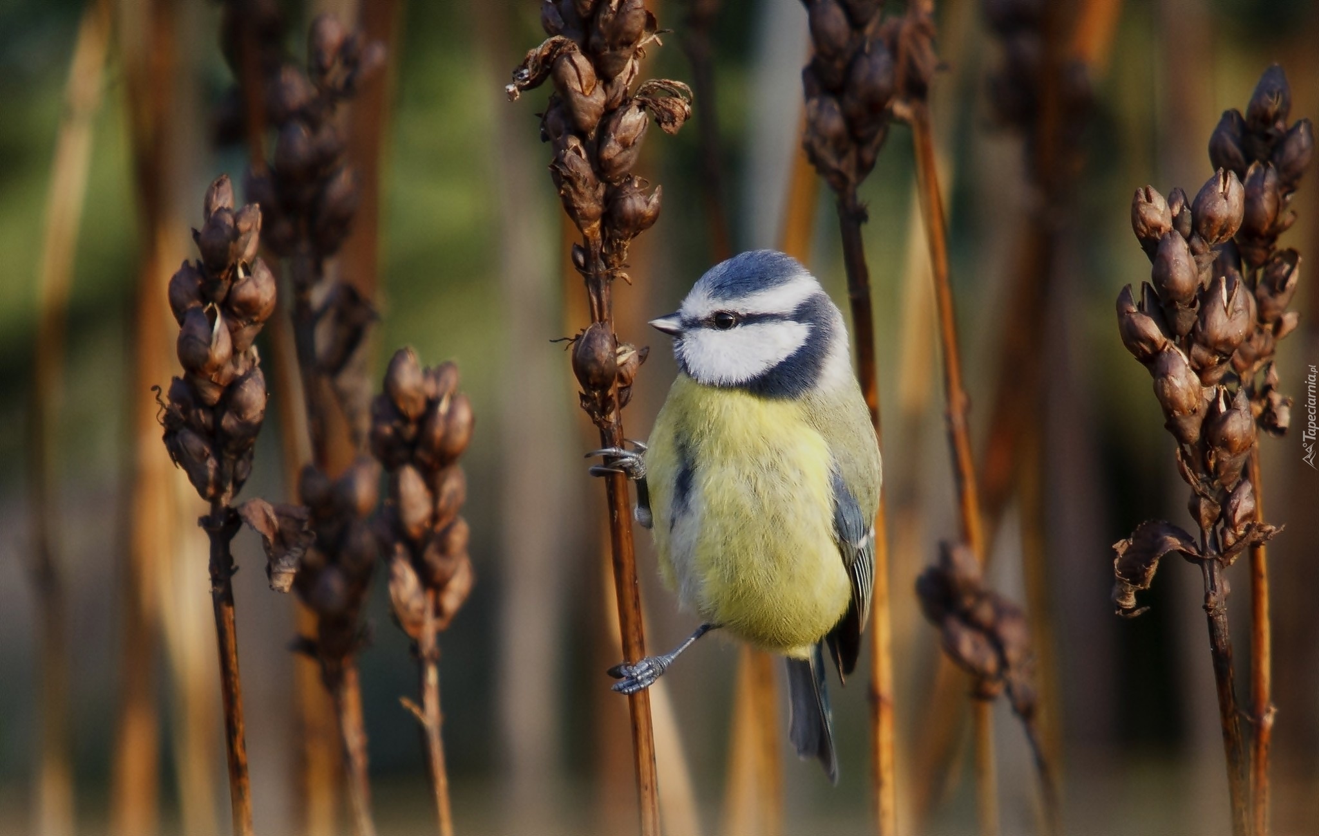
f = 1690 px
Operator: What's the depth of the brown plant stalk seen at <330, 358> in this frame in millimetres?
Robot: Close to 342 millimeters.
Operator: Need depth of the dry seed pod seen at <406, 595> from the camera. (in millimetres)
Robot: Around 306 millimeters.
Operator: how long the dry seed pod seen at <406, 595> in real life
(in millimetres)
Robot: That's around 17 millimeters.
